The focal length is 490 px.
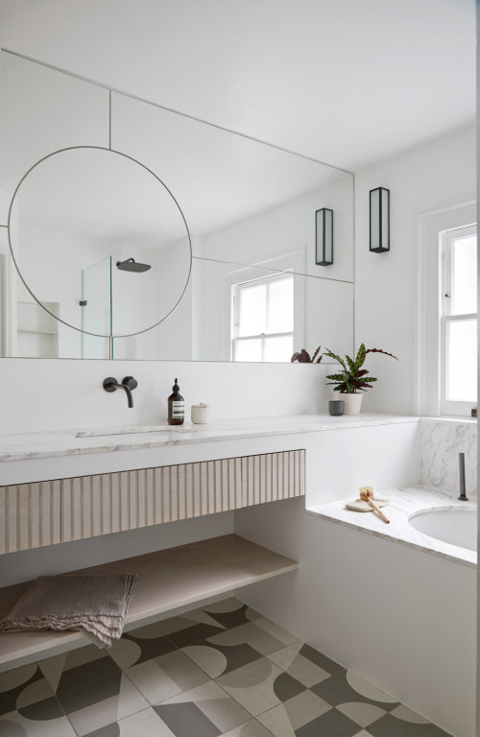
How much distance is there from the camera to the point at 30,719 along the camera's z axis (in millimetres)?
1542

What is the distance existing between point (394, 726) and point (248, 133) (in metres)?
2.49

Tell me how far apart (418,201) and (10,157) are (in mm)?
1969

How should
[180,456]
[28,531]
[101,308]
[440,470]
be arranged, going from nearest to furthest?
[28,531], [180,456], [101,308], [440,470]

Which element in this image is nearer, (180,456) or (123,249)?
(180,456)

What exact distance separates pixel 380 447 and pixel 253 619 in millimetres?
964

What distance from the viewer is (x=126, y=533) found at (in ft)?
6.81

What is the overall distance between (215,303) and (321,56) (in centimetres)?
108

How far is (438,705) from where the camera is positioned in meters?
1.50

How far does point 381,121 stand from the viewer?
232cm

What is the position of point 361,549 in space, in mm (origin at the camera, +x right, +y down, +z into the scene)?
(437, 651, 1751)

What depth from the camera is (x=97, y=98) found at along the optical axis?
78.1 inches

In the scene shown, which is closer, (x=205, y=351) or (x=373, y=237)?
(x=205, y=351)

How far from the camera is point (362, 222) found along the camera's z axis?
2861 millimetres

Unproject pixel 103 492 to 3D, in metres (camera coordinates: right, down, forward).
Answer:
(-0.42, 0.38, 1.50)

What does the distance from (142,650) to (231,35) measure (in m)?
2.33

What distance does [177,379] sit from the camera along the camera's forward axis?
216cm

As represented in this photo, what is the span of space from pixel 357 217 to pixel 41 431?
2121 millimetres

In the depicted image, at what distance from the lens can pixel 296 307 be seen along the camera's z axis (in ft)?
8.57

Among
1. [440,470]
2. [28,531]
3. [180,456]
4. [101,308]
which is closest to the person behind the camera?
[28,531]

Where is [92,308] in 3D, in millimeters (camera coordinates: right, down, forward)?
(-601, -245, 1984)

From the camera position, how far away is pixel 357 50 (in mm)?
1811
